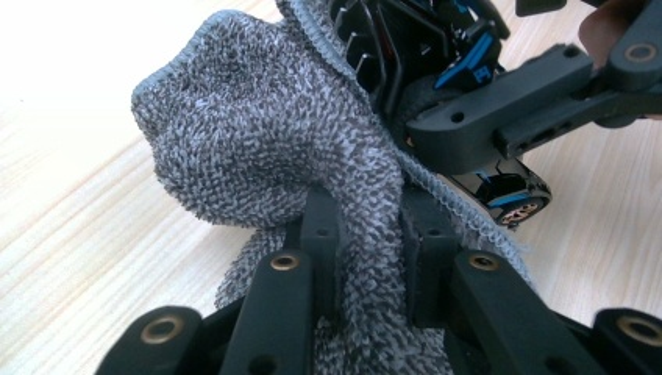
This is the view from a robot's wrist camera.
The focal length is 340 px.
The image puts pixel column 164, row 46 at a depth of 25.8 cm.
The estimated depth of pixel column 370, row 294 from the camera is 7.5 cm.
The z-distance from the camera to pixel column 480, row 149 is 8.7 cm.
Relative to the camera, pixel column 263, row 138 sits at a depth of 9.1 cm.
From where the picture was taken, pixel column 395, row 185 is about 8.5 cm away.
